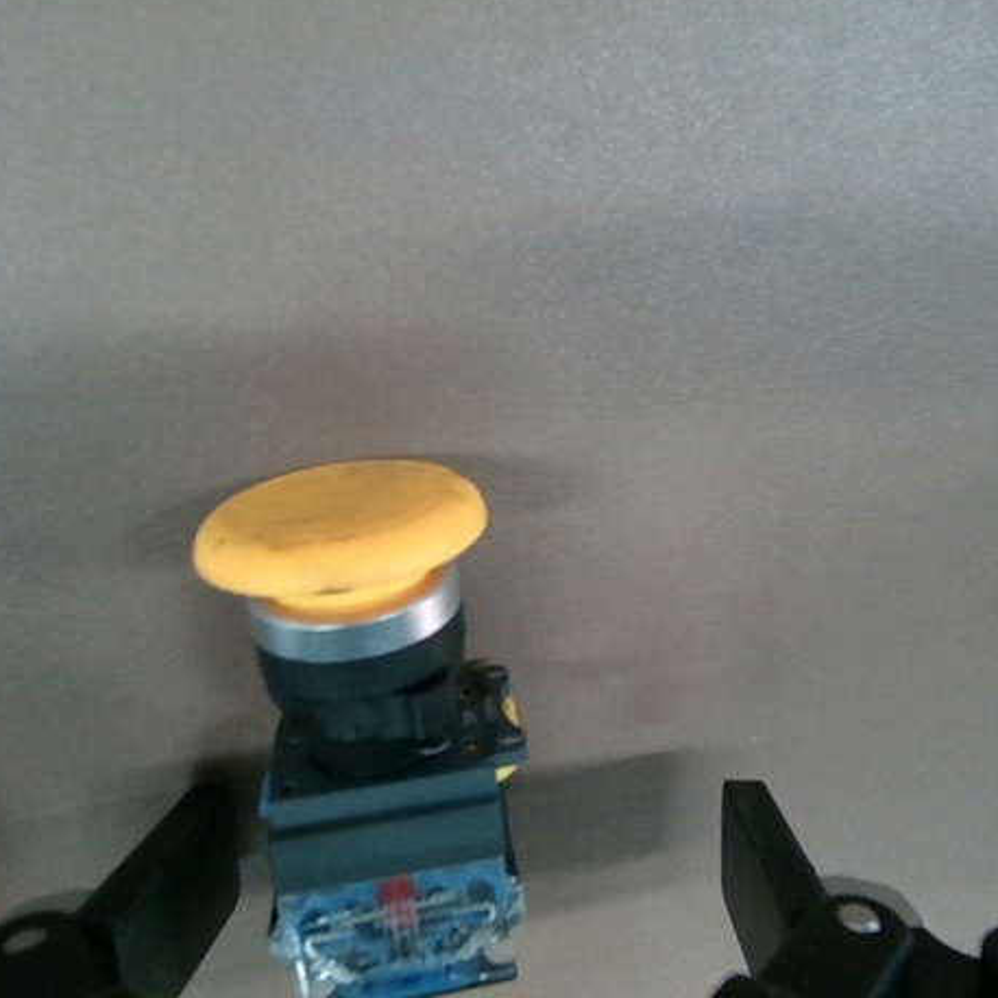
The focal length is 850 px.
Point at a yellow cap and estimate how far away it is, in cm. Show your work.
Pixel: (347, 541)
Edges: (195, 541), (473, 541)
Apparent size = 473 - 195 = 278 px
Real size ≈ 3.6 cm
Distance from the camera = focal length · real size / apparent size = 850 · 3.6 / 278 = 11.0 cm
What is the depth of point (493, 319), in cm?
13.0
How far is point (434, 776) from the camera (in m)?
0.117
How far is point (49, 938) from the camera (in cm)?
10.3
